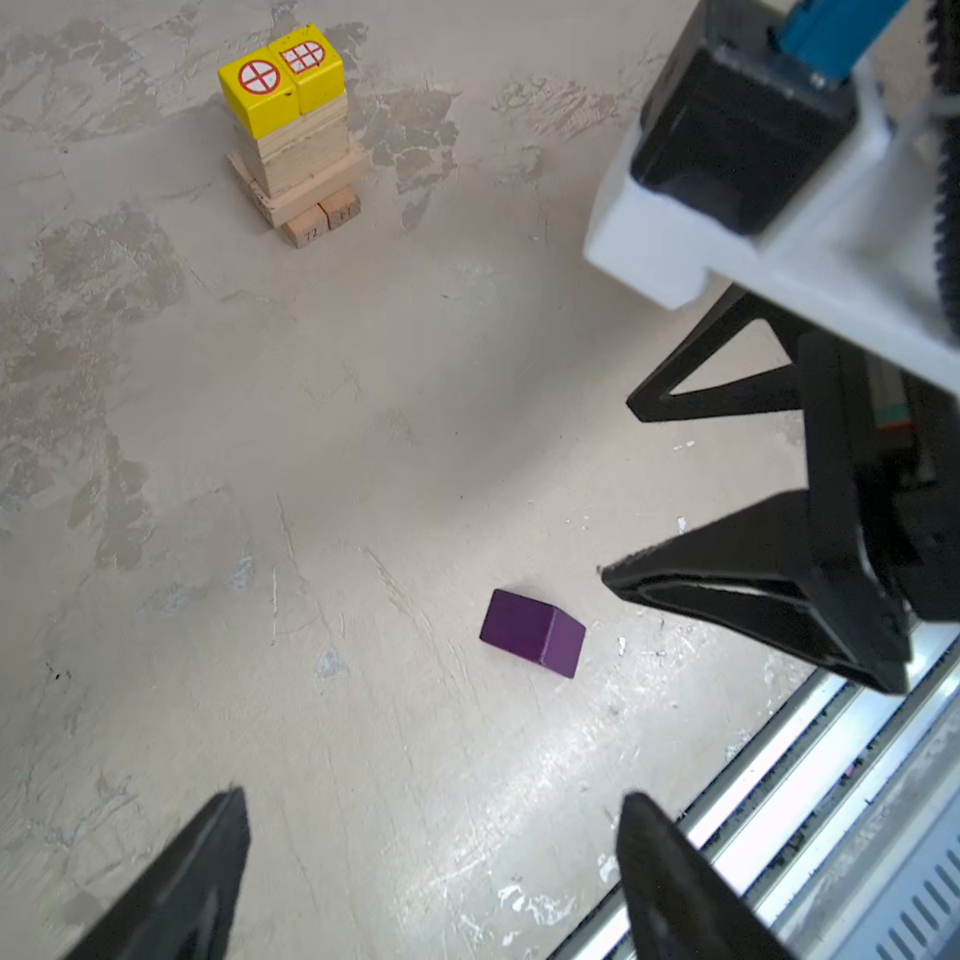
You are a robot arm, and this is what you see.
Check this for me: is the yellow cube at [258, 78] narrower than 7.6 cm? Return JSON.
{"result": true}

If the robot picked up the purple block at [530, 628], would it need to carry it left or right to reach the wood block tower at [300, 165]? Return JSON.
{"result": "left"}

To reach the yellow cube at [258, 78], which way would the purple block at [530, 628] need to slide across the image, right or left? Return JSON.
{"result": "left"}

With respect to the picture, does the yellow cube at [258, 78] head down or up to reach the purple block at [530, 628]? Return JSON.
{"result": "down"}

